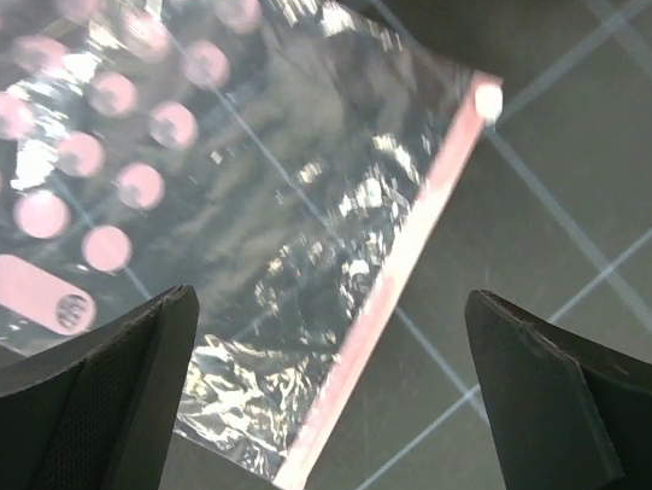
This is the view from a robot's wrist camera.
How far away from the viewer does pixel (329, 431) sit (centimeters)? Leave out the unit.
26.4
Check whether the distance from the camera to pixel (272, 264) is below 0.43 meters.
yes
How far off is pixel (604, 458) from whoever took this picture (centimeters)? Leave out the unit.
7.2
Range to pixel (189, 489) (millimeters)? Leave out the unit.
263
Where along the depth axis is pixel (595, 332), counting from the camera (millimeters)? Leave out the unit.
265
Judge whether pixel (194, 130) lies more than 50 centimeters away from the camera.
no
